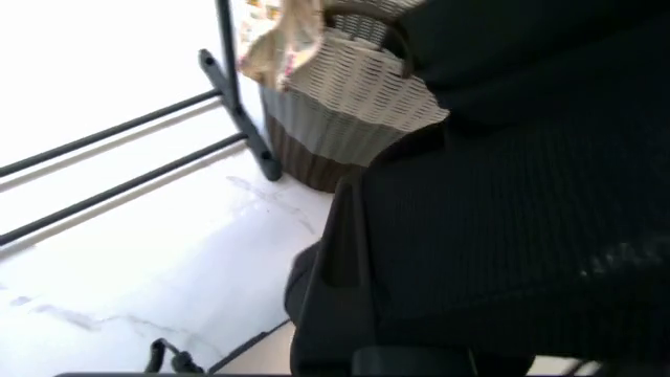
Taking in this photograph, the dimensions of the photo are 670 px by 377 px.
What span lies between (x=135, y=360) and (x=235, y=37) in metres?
0.642

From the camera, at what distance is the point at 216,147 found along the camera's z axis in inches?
32.44

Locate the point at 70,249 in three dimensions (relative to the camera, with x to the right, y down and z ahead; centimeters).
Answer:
(-53.1, 12.0, 68.8)

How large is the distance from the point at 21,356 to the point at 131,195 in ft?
1.122

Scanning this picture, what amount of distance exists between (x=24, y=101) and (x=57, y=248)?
373 millimetres

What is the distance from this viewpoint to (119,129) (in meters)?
0.795

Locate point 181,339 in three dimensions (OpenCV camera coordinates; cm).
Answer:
(-29.4, 29.5, 66.9)

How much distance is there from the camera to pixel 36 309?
0.641 meters

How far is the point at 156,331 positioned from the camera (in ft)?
2.182

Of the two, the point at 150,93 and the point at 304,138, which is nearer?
the point at 304,138

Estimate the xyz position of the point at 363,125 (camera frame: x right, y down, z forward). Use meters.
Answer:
(0.057, -0.112, 0.579)

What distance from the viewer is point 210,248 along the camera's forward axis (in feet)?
2.445

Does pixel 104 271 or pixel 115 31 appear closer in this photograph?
pixel 104 271

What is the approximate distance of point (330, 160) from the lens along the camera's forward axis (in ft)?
2.327

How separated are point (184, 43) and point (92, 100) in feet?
0.905

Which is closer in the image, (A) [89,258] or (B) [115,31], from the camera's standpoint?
(A) [89,258]

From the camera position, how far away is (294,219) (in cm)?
80.8

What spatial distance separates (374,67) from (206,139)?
20.74 inches

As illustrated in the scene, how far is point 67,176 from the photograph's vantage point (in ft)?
2.425

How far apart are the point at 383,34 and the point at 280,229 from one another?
508mm

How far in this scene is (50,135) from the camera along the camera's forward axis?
0.763 meters
